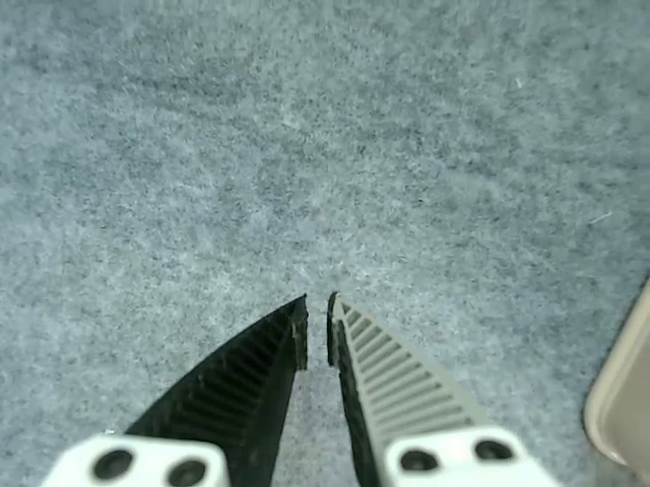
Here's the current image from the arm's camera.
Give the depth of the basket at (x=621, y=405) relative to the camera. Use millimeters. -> 139
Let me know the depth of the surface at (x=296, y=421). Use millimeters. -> 154
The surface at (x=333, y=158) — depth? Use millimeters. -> 139
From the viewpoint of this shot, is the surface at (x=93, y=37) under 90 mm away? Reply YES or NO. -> NO.
